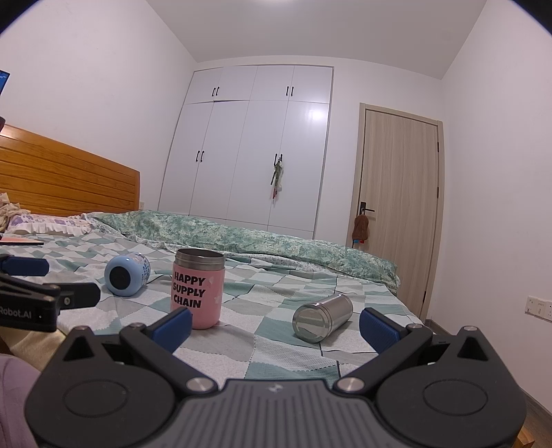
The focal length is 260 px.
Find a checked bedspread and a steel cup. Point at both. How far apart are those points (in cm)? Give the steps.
Checked bedspread: pixel (286, 358), depth ≈ 29.1 cm
Steel cup: pixel (323, 317), depth ≈ 37.4 cm
Difference across the image ≈ 6.4 cm
Depth difference = 37.4 - 29.1 = 8.3 cm
Distance = √(difference across the image² + depth difference²) = √(6.4² + 8.3²) = 10.5 cm
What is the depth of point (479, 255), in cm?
146.5
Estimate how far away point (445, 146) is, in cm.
209.9
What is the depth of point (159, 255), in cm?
100.3
